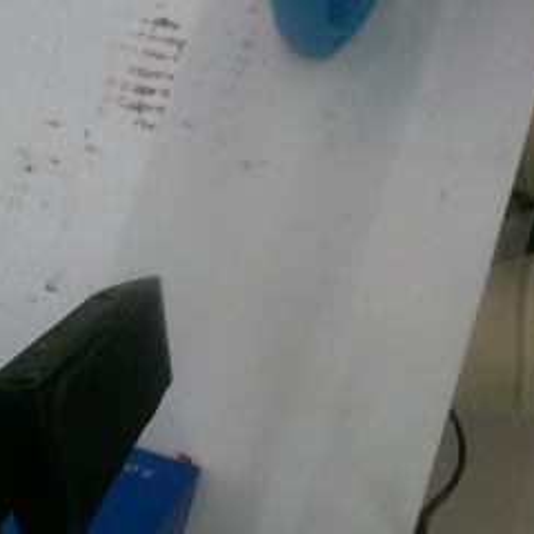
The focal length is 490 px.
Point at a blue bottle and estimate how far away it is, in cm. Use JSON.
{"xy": [323, 36], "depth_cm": 28.0}
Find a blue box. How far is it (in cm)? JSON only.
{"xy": [145, 506], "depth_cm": 24.7}
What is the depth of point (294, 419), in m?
0.302
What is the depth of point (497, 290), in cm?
44.8
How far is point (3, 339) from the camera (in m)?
0.307
